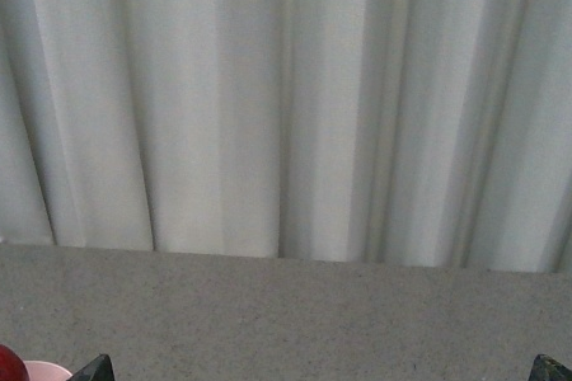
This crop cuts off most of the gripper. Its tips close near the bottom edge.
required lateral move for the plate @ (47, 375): Left.
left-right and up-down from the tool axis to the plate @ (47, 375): Left 0.205 metres and down 0.245 metres.
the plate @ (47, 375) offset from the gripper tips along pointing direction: 0.254 metres.
